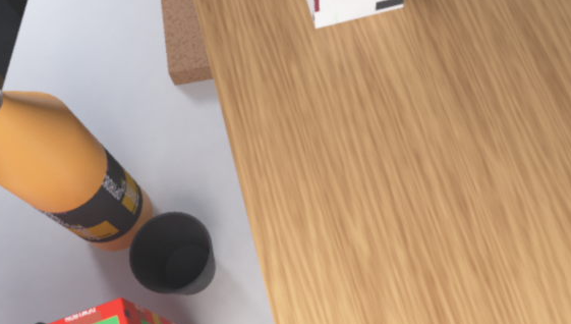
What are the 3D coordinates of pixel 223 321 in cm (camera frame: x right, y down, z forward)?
(-7.0, 18.0, 69.2)

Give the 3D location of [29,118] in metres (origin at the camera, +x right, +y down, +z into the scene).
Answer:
(-0.204, -0.034, 0.498)

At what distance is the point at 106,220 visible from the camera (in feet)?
2.12

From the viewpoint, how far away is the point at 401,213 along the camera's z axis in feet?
0.87

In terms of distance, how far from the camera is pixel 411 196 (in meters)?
0.27

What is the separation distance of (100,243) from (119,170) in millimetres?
105

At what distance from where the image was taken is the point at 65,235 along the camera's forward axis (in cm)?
74.7

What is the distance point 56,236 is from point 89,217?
0.15 metres

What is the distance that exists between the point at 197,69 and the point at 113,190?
22.4 cm

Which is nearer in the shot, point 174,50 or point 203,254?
point 203,254

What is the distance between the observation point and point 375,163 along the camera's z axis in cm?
27.6

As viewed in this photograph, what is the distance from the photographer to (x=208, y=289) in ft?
2.32

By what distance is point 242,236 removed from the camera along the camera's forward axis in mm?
727

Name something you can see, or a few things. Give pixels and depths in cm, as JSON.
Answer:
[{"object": "cup", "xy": [173, 255], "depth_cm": 72.2}, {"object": "bottle", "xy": [52, 162], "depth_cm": 51.9}]

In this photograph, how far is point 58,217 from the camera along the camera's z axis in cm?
60.7

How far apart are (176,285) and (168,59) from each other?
0.936 ft
